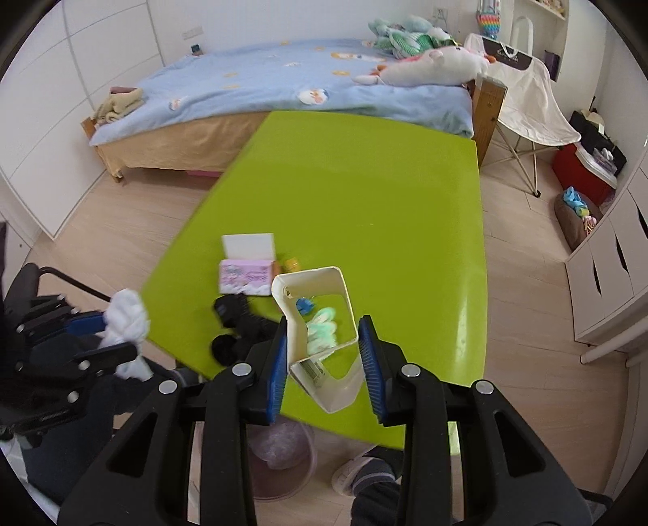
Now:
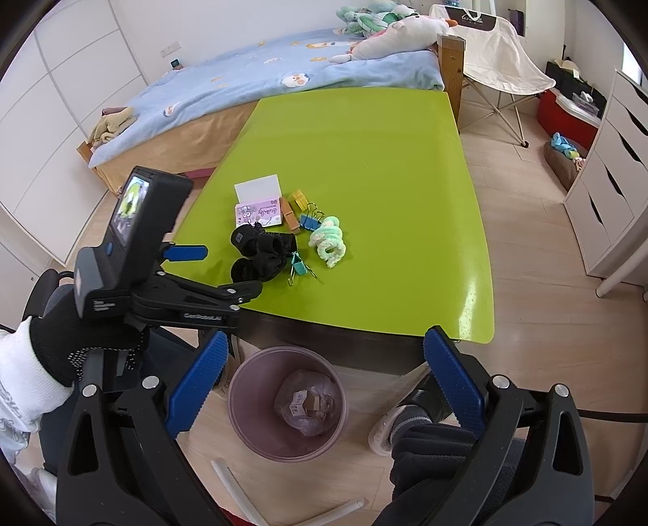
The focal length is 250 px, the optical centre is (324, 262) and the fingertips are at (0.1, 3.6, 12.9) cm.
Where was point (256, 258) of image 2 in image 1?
[237, 344]
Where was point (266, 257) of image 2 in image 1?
[248, 346]
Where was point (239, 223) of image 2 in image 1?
[223, 284]
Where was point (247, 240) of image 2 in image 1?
[229, 317]
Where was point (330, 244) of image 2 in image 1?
[319, 344]
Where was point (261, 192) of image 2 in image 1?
[251, 250]
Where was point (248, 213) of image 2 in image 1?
[234, 274]
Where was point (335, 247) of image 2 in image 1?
[325, 347]
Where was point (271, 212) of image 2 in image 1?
[260, 279]
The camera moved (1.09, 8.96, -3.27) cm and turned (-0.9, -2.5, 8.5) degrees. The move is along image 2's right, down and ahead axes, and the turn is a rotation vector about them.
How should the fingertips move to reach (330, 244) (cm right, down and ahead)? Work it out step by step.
Match in image 1: (319, 344)
Lens distortion: small
Corrected for the turn = (319, 344) rotated by (0.9, 2.5, -8.5) degrees = (342, 339)
Parallax in y = 339 - 244 = 95 px
Pixels from centre = 339 - 262 = 77 px
Depth = (focal length × move down - pixels from centre × move ahead) / parallax = (250 × 8.96 - 77 × (-3.27)) / 95 = (2240 - (-251.79)) / 95 = 2491.79 / 95 = 26.2 cm
Right of the camera = (x - centre x) × depth / focal length = (330 - 324) × 26.2 / 250 = 0.6 cm
Down from the camera = (y - centre y) × depth / focal length = (244 - 262) × 26.2 / 250 = -1.9 cm
From the fingertips = (right, down, depth) - fingertips = (0.6, -1.9, 26.2) - (0.1, 3.6, 12.9) = (0.5, -5.5, 13.3) cm
Between the fingers? no
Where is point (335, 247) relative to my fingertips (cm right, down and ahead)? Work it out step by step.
Match in image 1: (325, 347)
Lens distortion: small
Corrected for the turn = (325, 347) rotated by (0.9, 2.5, -8.5) degrees = (348, 341)
Parallax in y = 341 - 247 = 94 px
Pixels from centre = 341 - 262 = 79 px
Depth = (focal length × move down - pixels from centre × move ahead) / parallax = (250 × 8.96 - 79 × (-3.27)) / 94 = (2240 - (-258.33)) / 94 = 2498.33 / 94 = 26.6 cm
Right of the camera = (x - centre x) × depth / focal length = (335 - 324) × 26.6 / 250 = 1.2 cm
Down from the camera = (y - centre y) × depth / focal length = (247 - 262) × 26.6 / 250 = -1.6 cm
From the fingertips = (right, down, depth) - fingertips = (1.2, -1.6, 26.6) - (0.1, 3.6, 12.9) = (1.1, -5.2, 13.7) cm
Between the fingers? no
